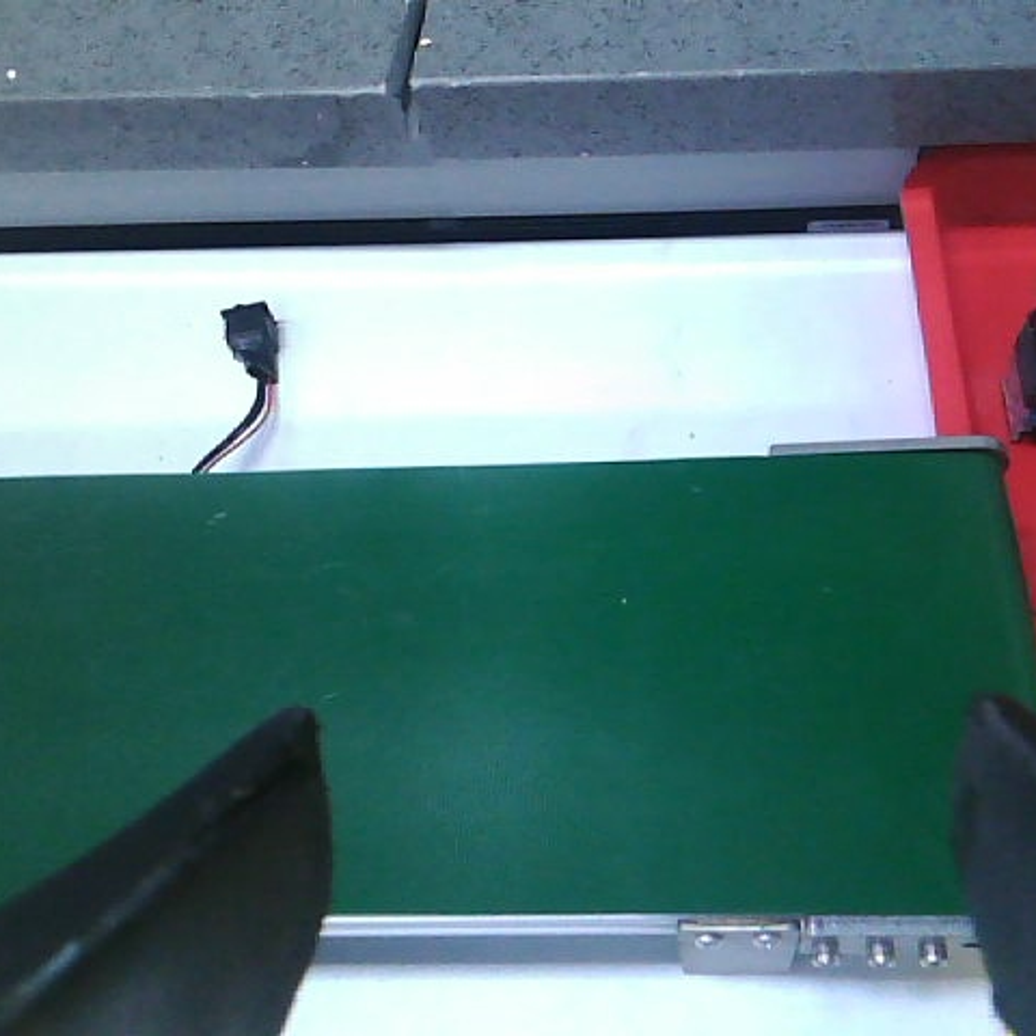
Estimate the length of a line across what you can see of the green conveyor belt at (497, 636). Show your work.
Physical size ≈ 14.1 cm
Endpoints: (497, 469), (499, 911)
Size in pixels = √((499 − 497)² + (911 − 469)²) = 442 px
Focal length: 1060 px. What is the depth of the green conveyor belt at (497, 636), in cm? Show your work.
Depth = focal length × physical size ÷ size in pixels = 1060 × 14.1 ÷ 442 = 33.8 cm
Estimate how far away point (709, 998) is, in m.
0.335
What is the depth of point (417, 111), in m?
0.444
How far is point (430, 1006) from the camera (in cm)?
33.9
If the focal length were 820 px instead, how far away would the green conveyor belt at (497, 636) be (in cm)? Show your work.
Depth = focal length × physical size ÷ size in pixels = 820 × 14.1 ÷ 442 = 26.2 cm
